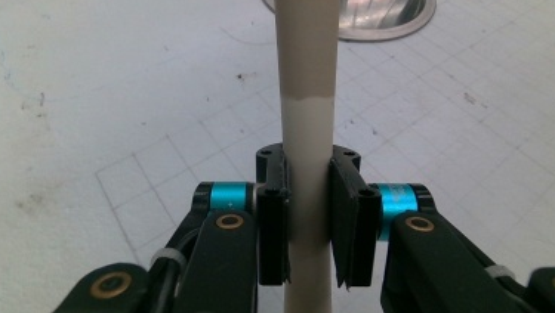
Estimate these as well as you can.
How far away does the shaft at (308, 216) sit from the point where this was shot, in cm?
The shaft at (308, 216) sits about 9.2cm away.
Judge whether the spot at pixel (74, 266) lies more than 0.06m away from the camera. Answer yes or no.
yes
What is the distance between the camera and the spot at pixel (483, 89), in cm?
The depth is 21.0cm.
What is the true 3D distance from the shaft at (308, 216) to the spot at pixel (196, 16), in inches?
Best guess: 7.9in.
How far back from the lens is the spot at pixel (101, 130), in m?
It's 0.172m away.
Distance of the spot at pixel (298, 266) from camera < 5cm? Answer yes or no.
no
